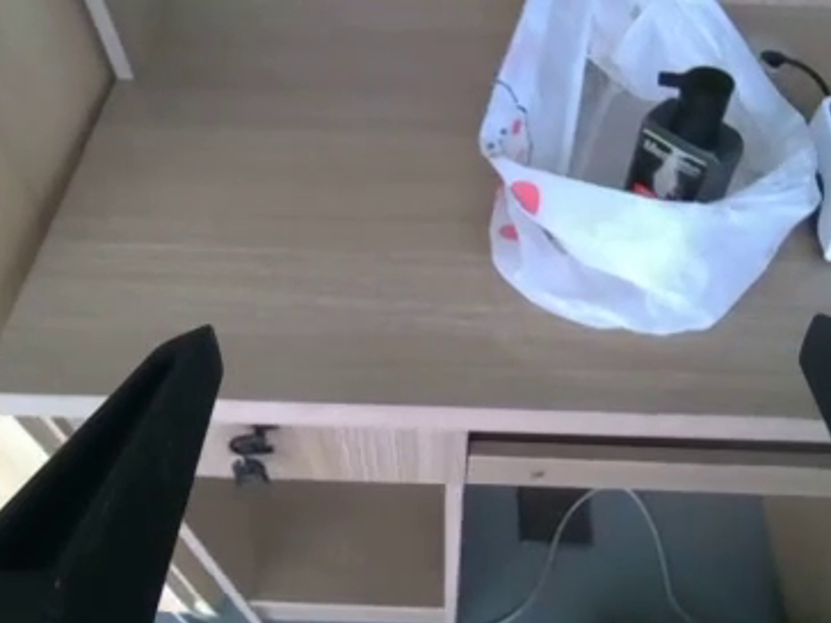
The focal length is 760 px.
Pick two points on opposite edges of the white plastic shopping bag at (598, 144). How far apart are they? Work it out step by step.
Actual span ≈ 22.8 cm
Edges: (480, 144), (813, 144)
Apparent span = 813 - 480 = 333 px
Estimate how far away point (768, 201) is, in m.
0.480
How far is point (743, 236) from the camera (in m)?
0.473
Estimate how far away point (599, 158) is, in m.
0.604
